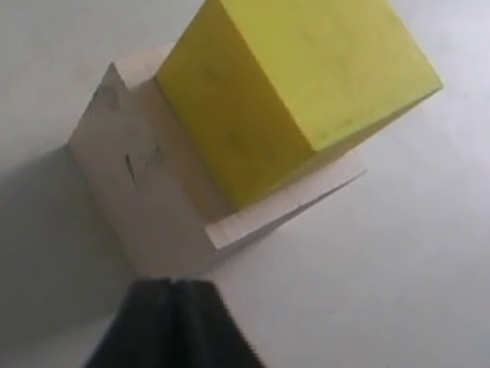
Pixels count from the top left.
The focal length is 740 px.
Query: how much do we translate the arm in the plane normal to the approach direction to target the yellow cube
In millimetres, please. Format: JSON Count left and up as positive.
Result: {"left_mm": -37, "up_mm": 14}
Query: How far should the end effector advance along its axis to be level with the yellow cube in millimetres? Format: JSON
Result: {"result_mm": 124}
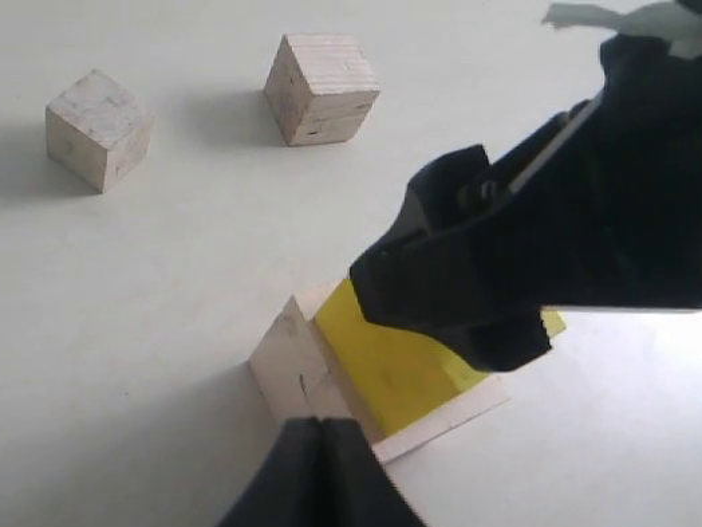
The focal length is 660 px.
Query: how much do we translate the arm in the plane normal to the approach direction to target the small greyish-beige cube at <97, 124>
In millimetres, please. Format: JSON Use signs: + is left and up.
Result: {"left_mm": 116, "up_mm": 33}
Query: How far should the end effector advance along its axis to be level with the small greyish-beige cube at <97, 124> in millimetres? Format: JSON
Result: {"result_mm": 250}
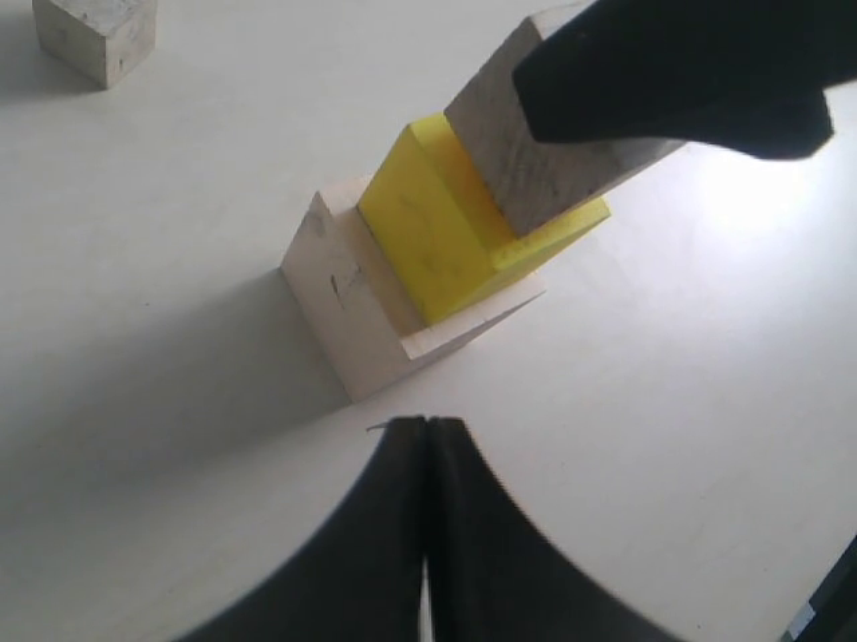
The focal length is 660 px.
Query: how much do we translate the arm in the plane normal to the approach direction to target the small greyish-beige cube at <102, 36>
In millimetres, please. Format: JSON Positive means left and up.
Result: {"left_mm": 150, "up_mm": 74}
Query: How far should the end effector advance along its axis to be level with the yellow cube at <450, 246> in millimetres? Format: JSON
Result: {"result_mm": 121}
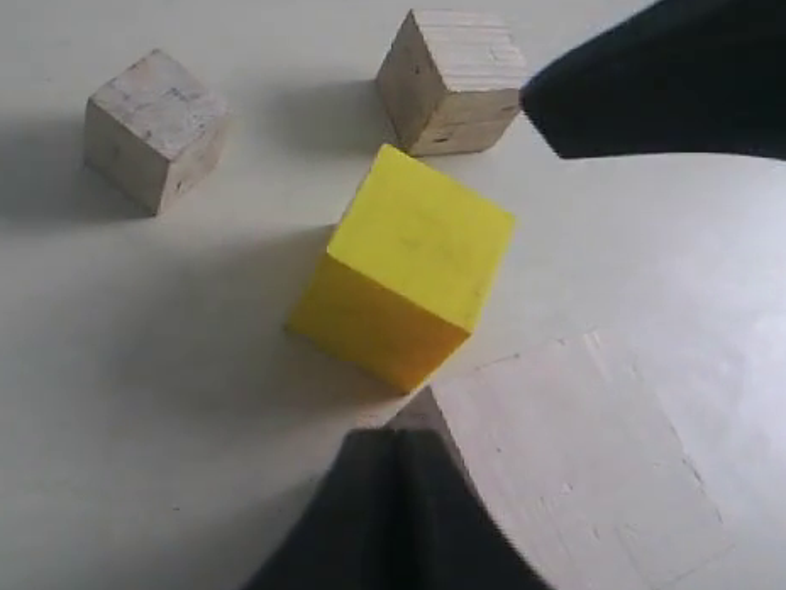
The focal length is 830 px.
Query: how much do we translate the arm in the plane normal to the approach direction to target the small greyish-beige cube at <153, 124>
In millimetres, please. Format: JSON Positive means left and up.
Result: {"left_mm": 91, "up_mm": 13}
Query: How far should the end effector advance along its axis to be level with the yellow cube at <398, 290> in millimetres? Format: JSON
Result: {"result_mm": 163}
